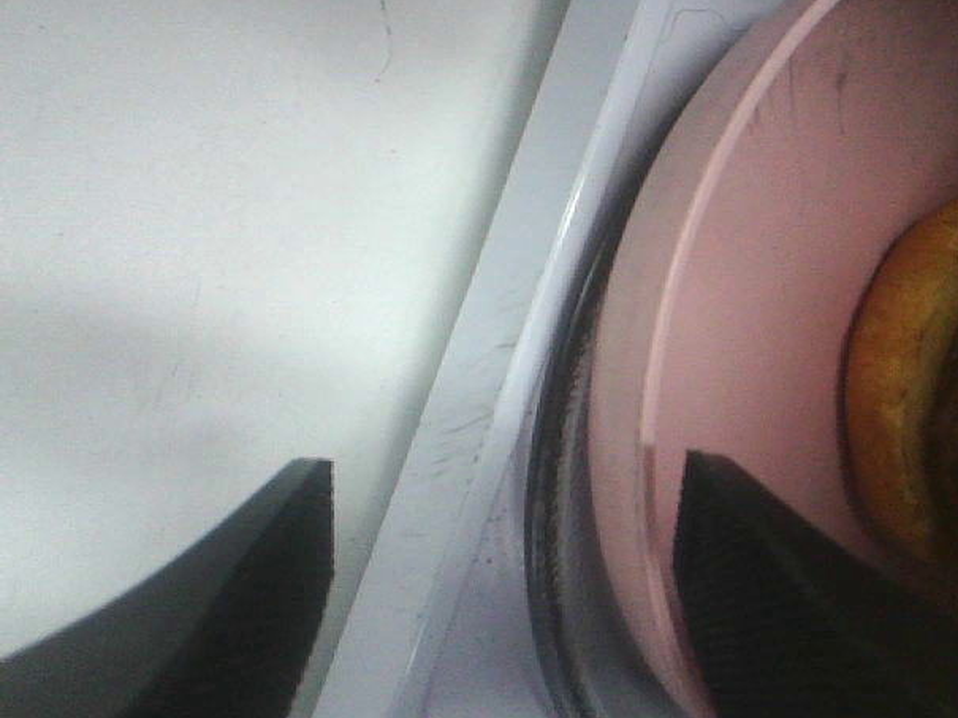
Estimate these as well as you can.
Operator: Does the pink plate at pixel (857, 110) need to move down or up in the image so that it reaches the burger?
Robot: down
Operator: is the burger left of your jaws? Write 1 for yes and 0 for no.
Robot: 0
Operator: Gripper needs to line up with the pink plate at pixel (857, 110). Right or left?
Robot: right
Operator: Does forward motion of 20 cm put the gripper's fingertips on the far side of the point level with the pink plate at pixel (857, 110)? Write 1 for yes and 0 for no.
Robot: 1
